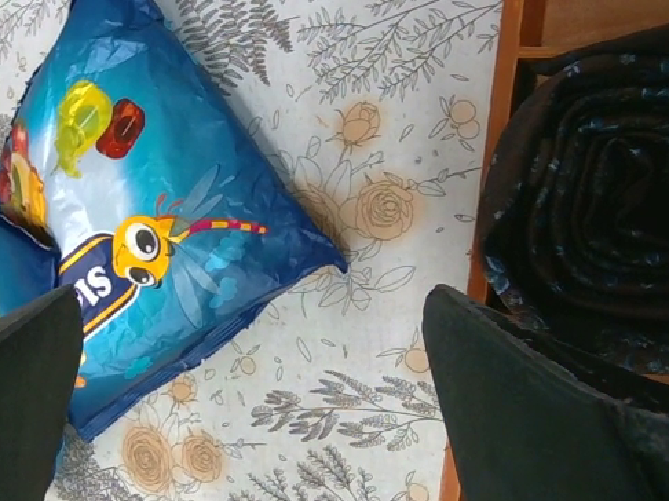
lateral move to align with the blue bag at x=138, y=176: 54 mm left
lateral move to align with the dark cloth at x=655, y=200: 123 mm right
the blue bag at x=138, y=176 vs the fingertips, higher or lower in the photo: higher
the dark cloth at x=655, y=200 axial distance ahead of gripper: 40 mm
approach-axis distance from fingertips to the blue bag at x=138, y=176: 113 mm
